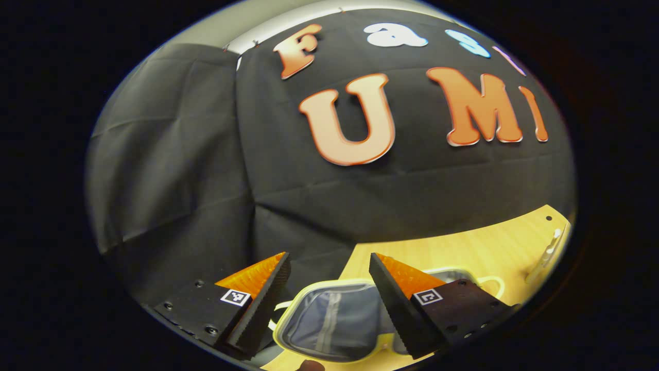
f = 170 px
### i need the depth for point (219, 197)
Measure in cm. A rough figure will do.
55cm.

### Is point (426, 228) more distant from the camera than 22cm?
Yes.

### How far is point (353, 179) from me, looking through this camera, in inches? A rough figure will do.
16in.

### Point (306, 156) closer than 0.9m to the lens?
Yes.

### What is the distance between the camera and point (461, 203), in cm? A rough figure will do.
35cm.

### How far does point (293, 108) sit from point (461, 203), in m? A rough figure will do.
0.55m.

